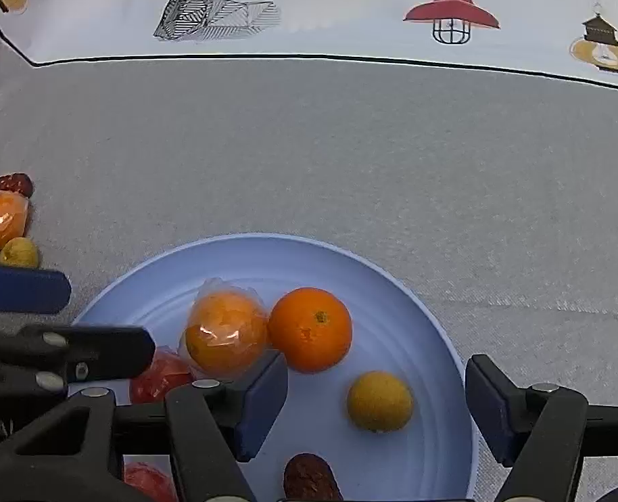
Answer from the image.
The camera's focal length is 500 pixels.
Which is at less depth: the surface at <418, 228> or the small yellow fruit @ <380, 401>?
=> the small yellow fruit @ <380, 401>
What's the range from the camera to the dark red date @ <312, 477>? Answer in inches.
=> 7.4in
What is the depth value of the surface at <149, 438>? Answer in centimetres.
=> 8.8cm
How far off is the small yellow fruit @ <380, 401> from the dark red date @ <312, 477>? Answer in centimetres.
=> 4.3cm
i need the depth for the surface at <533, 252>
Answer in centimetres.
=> 26.0cm
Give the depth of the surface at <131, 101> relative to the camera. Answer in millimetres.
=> 383mm
